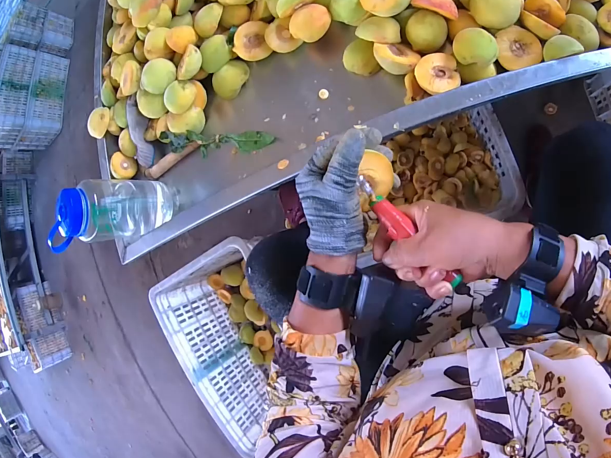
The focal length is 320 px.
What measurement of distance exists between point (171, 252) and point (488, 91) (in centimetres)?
105.5

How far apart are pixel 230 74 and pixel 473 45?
34.5cm

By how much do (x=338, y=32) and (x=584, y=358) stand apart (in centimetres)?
50.3

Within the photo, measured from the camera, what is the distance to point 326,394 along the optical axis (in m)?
0.30

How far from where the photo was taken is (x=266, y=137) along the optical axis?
0.45 meters

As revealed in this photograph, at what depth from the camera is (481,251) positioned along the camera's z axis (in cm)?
22.3

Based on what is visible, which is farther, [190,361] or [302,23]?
[190,361]

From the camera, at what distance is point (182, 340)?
2.521ft

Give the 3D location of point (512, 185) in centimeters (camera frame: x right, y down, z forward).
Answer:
(32.1, -7.1, 42.0)

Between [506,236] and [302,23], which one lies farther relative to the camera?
[302,23]

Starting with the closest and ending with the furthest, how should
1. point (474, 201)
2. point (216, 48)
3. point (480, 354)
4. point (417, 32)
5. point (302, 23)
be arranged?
1. point (480, 354)
2. point (417, 32)
3. point (302, 23)
4. point (216, 48)
5. point (474, 201)

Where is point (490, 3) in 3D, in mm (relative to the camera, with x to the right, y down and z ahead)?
(208, -280, 263)

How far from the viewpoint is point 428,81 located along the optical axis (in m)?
0.33

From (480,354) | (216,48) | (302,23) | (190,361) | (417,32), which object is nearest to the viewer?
(480,354)

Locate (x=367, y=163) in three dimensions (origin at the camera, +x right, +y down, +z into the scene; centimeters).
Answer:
(5.6, -5.9, 28.1)

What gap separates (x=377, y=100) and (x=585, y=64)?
289mm

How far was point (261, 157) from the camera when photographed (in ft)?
1.50

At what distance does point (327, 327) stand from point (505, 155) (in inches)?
14.93

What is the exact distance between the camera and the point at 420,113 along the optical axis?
32.5cm

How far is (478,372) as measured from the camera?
7.53 inches

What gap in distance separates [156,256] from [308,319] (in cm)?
97.6

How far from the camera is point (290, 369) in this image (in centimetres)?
29.5

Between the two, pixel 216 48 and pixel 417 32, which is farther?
pixel 216 48
